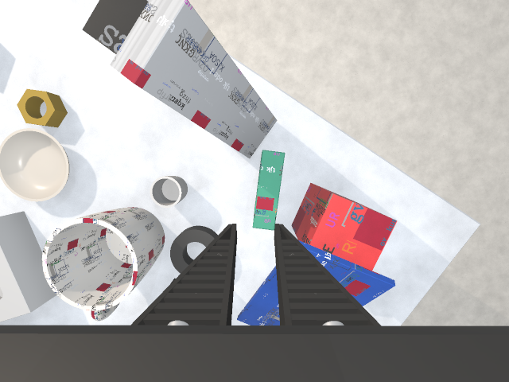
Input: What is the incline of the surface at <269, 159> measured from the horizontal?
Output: 0°
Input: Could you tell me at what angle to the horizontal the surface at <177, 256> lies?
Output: 0°
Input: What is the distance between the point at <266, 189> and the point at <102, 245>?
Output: 23.6 centimetres
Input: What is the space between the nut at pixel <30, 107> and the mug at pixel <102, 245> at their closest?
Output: 12.1 centimetres
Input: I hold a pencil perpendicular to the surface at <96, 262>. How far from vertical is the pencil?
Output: 85°
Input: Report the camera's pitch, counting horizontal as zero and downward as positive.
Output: 83°
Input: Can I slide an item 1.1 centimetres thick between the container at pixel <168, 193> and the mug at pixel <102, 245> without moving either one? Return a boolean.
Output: True
